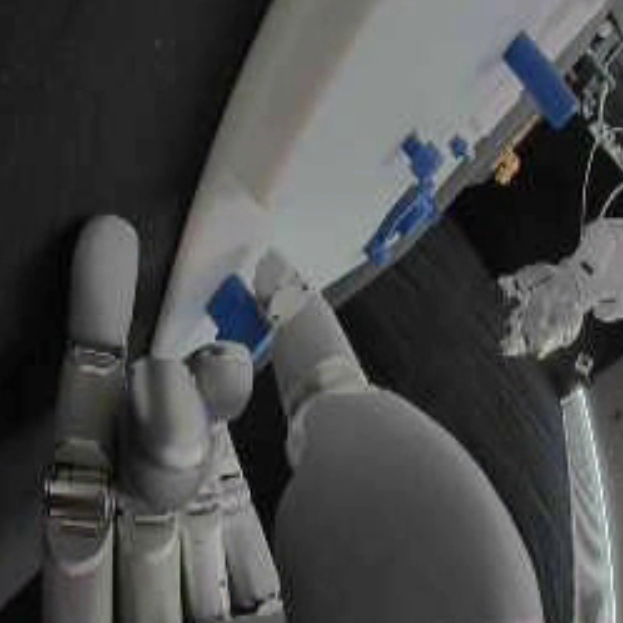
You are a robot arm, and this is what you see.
depth to the spot at pixel (446, 63): 0.1 m
camera-nearest of the small blue peg located at (236, 306) and the spot at pixel (491, 396): the small blue peg located at (236, 306)
the spot at pixel (434, 359) vs the spot at pixel (481, 329) nearer: the spot at pixel (434, 359)
the spot at pixel (401, 283) depth value: 1.5 m
estimated depth of the spot at pixel (399, 361): 1.2 m
Euclidean distance the small blue peg located at (236, 306) to the spot at pixel (481, 329): 2.1 m
